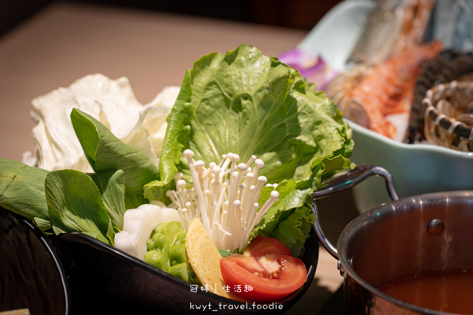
Question: Which is further off, the pot handle or the dark bowl rim at (210, 294)? Tell me briefly.
Answer: The pot handle is further.

Question: Which is further off, the tomato slice or the green lettuce at (257, 128)? Tell me briefly.
Answer: The green lettuce is further.

Question: the depth at the enoki mushroom, in mm? Tell me briefly.
Answer: Approximately 420mm.

Question: Wider than 90mm? I mean the pot handle.
Answer: No

Question: Estimate the green lettuce at (257, 128)'s real width, not how big it looks in the image. (in mm) Tell me briefly.
Answer: 125mm, roughly.

